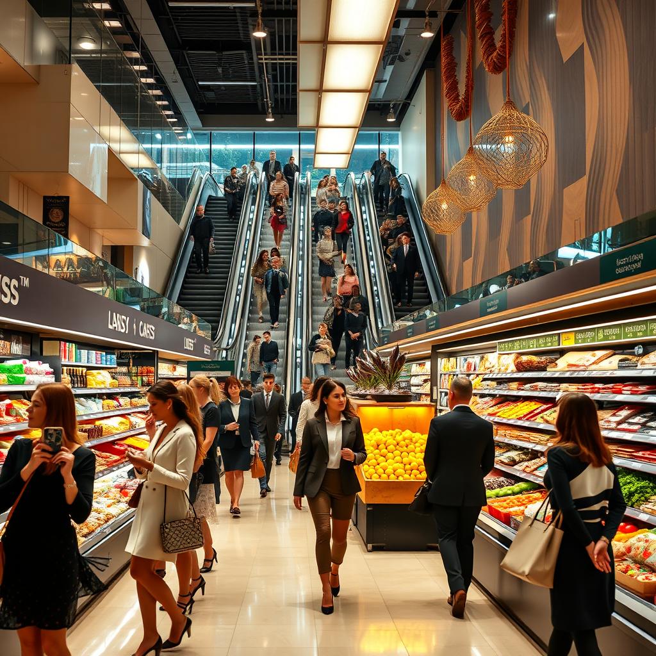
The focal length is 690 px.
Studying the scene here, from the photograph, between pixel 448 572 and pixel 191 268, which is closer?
pixel 448 572

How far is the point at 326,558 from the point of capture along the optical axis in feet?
15.0

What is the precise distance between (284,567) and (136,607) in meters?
1.42

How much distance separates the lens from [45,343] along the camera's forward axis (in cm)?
592

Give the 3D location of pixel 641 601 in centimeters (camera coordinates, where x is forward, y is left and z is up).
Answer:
(313, -141, -124)

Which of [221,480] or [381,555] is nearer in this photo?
[381,555]

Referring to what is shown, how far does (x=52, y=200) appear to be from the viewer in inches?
338

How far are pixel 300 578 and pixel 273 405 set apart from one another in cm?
418

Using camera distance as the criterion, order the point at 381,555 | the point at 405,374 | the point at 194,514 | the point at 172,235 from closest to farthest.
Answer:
the point at 194,514, the point at 381,555, the point at 405,374, the point at 172,235

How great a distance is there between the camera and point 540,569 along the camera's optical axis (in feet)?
9.62

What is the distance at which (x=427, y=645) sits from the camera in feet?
12.9

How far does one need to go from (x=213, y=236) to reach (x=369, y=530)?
44.7 feet

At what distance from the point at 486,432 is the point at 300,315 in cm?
1040

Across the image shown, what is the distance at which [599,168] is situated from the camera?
746 centimetres

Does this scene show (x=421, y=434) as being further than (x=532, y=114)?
No

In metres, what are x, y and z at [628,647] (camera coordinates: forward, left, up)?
(3.03, -1.31, -1.39)

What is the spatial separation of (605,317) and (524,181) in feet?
4.19

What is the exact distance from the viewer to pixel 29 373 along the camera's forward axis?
16.3 ft

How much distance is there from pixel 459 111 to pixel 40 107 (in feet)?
15.7

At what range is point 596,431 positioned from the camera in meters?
2.97

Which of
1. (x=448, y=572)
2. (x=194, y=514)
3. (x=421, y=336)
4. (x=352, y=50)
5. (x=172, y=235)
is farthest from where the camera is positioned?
(x=172, y=235)

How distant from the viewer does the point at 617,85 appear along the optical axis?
7012 millimetres

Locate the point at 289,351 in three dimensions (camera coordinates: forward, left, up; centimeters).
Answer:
(1340, 74, -45)
